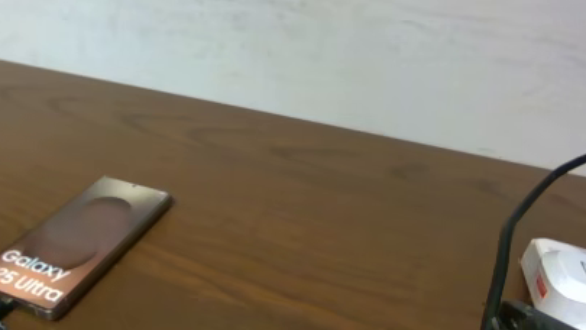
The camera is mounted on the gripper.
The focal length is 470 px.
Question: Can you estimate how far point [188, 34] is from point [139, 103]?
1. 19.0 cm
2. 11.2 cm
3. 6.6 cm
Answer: 2.

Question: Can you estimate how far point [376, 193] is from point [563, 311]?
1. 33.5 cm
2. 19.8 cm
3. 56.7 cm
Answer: 2.

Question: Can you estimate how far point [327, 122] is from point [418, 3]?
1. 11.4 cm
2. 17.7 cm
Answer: 2.

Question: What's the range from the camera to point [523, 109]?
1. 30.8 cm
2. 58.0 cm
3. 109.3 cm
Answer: 2.

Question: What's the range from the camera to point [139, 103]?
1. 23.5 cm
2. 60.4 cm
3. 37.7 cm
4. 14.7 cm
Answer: 2.

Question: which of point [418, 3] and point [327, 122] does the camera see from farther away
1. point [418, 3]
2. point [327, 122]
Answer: 2.

